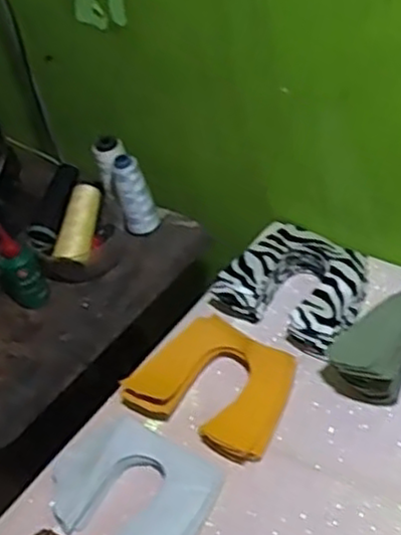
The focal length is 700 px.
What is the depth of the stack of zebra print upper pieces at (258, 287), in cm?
81.1
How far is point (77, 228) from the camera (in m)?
0.880
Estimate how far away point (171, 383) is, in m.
0.723
